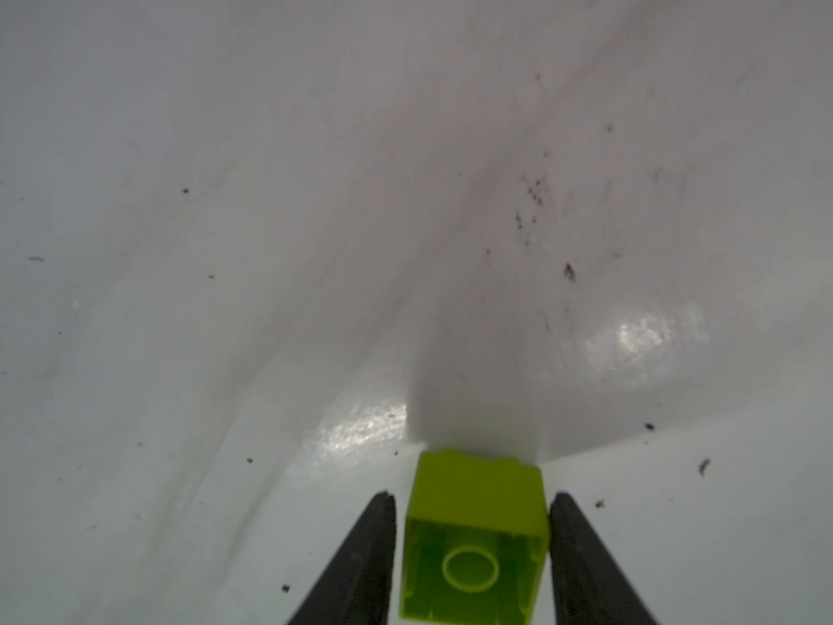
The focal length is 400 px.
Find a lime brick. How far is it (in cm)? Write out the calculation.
Pixel: (475, 543)
Edges: (405, 530), (547, 552)
Span in pixels = sqrt((547 - 405)^2 + (552 - 530)^2) = 144 px
Actual span: about 3.2 cm
Depth = focal length * actual span / span in pixels = 400 * 3.2 / 144 = 8.9 cm
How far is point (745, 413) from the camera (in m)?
0.101
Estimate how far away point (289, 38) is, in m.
0.080
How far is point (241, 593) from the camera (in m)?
0.131
